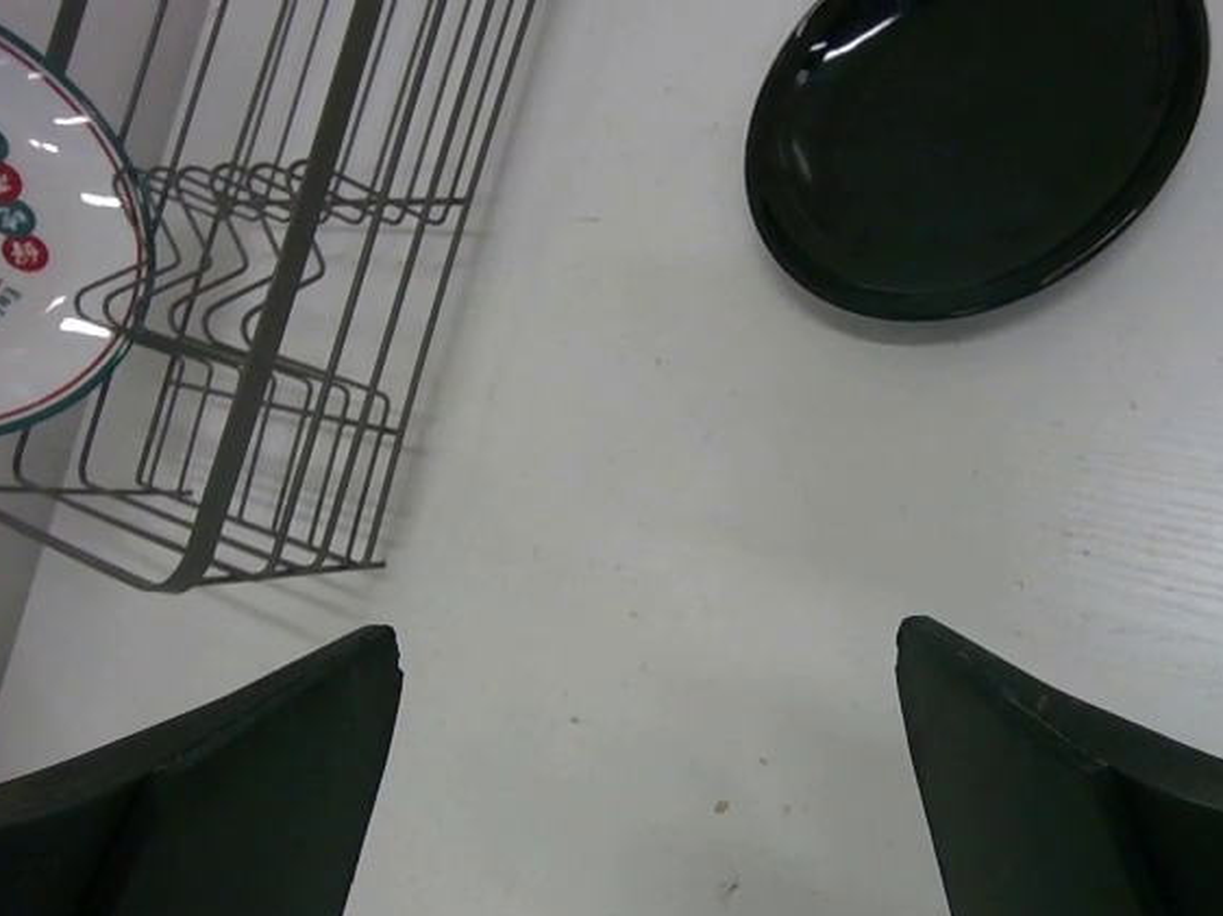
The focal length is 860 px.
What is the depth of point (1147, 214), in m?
0.26
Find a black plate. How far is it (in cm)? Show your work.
Pixel: (949, 151)
Opposite edges: (747, 159), (1178, 159)
Size in pixels = 1178 - 747 = 431 px
True size ~ 14.2 cm
Distance from the camera = focal length * true size / size in pixels = 860 * 14.2 / 431 = 28.3 cm
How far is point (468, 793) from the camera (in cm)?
35.5
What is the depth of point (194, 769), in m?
0.09
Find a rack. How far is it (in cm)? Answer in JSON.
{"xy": [331, 131], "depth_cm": 29.9}
